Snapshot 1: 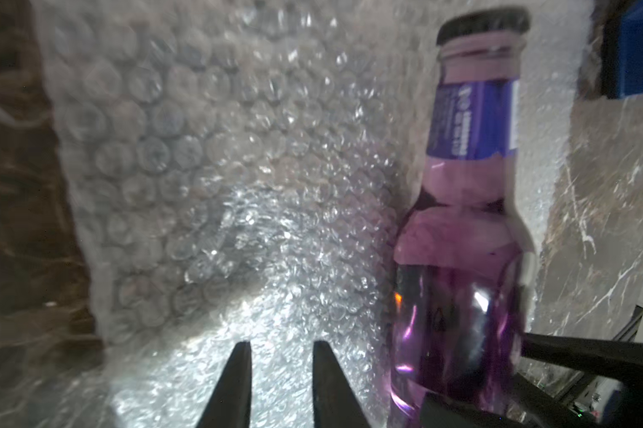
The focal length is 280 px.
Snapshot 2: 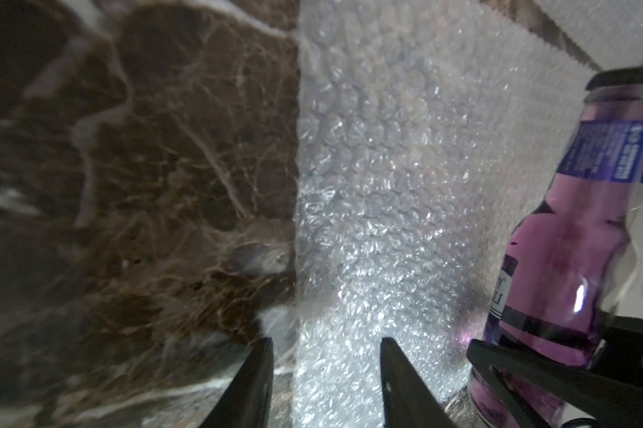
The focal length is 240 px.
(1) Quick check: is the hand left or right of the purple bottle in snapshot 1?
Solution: left
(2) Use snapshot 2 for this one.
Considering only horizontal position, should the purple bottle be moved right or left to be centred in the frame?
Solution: left
